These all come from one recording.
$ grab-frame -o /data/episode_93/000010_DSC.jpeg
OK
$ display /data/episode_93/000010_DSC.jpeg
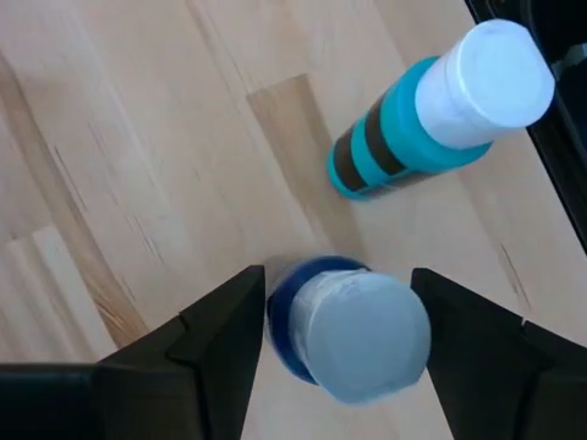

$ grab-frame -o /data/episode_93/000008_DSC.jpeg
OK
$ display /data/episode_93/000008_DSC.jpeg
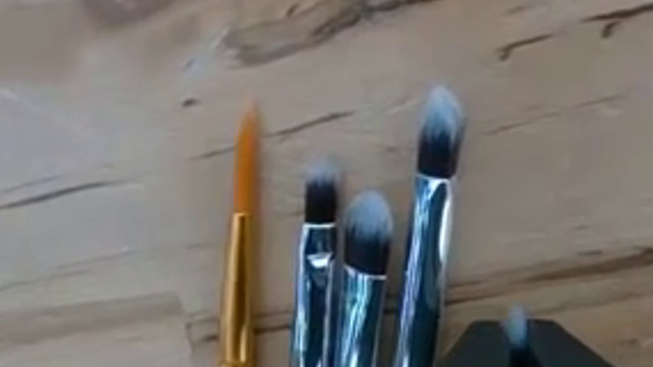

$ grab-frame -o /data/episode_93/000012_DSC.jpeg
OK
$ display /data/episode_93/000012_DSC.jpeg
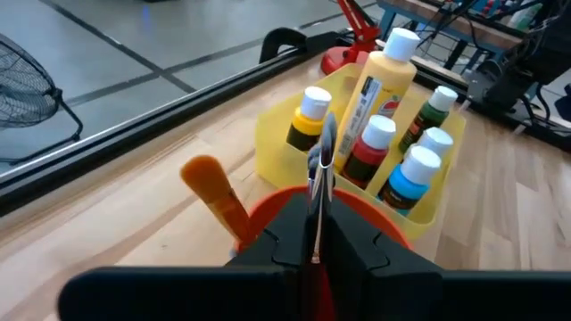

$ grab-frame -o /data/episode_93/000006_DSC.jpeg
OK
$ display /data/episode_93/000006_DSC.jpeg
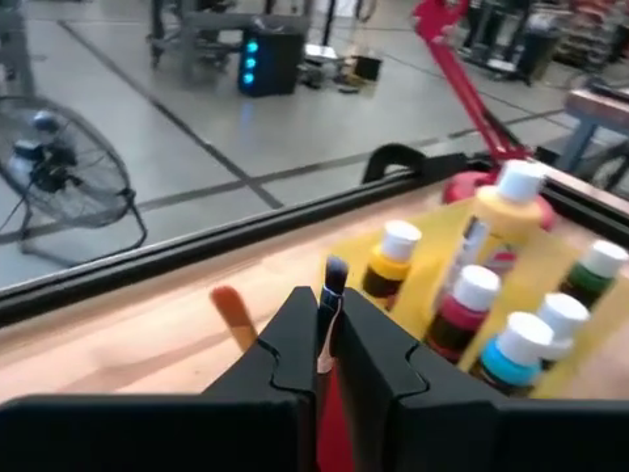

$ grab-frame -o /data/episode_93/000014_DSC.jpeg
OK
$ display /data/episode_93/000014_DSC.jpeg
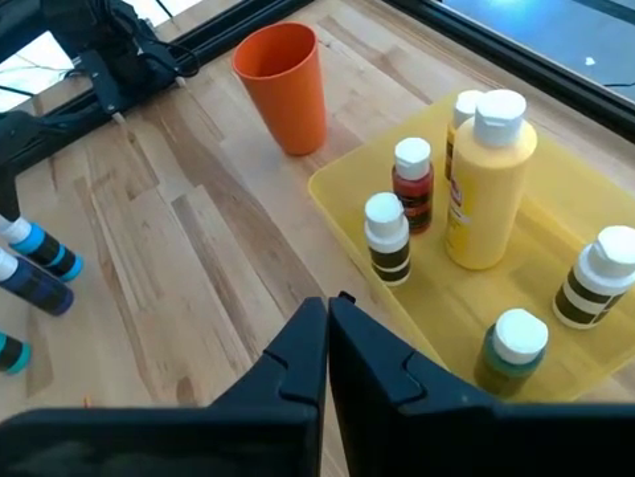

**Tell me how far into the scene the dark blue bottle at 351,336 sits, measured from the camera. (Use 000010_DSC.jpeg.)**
8.2 cm

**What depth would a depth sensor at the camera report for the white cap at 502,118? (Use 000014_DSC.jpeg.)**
25.3 cm

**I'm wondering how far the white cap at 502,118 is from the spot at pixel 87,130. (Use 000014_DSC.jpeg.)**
58.3 cm

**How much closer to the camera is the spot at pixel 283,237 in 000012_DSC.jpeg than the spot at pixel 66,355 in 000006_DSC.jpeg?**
22.4 cm

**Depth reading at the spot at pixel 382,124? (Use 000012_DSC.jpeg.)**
26.2 cm

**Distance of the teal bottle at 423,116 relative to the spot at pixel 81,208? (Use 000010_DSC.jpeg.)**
13.8 cm

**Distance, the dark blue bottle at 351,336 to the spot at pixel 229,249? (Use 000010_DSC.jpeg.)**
10.2 cm

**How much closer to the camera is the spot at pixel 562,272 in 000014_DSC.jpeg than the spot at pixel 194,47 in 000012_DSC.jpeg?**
198.0 cm

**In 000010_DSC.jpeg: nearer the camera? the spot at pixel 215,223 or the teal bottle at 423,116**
the teal bottle at 423,116

